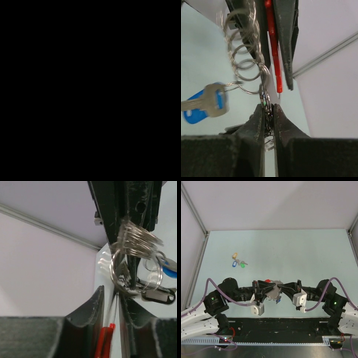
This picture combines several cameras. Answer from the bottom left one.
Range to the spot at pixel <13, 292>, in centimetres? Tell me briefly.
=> 74.1 cm from the camera.
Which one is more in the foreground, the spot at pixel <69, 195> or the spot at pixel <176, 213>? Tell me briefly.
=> I'd say the spot at pixel <176, 213>.
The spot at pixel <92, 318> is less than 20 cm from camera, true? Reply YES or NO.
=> YES
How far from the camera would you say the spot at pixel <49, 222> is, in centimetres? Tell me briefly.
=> About 93.5 cm.
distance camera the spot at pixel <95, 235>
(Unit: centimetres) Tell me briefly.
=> Maybe 98.5 cm.
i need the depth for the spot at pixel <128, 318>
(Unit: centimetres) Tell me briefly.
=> Maybe 7.3 cm.
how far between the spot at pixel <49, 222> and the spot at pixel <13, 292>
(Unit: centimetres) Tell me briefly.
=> Close to 42.8 cm.
